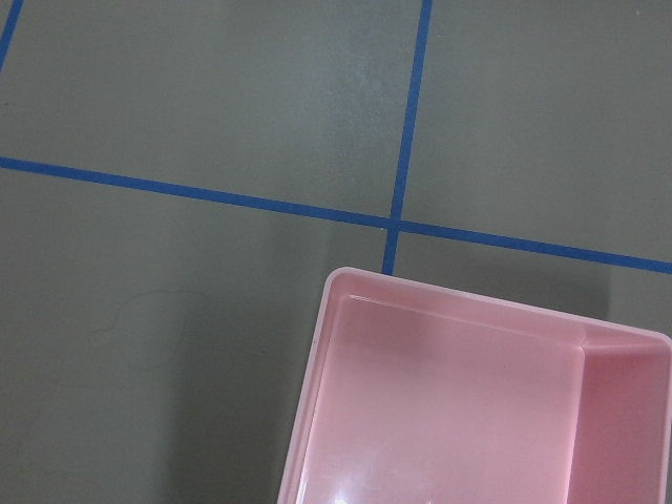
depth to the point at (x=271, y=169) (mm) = 456
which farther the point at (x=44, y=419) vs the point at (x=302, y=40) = point at (x=302, y=40)
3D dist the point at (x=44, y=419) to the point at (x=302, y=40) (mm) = 419
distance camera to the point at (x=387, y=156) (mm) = 459
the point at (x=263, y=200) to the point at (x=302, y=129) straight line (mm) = 78
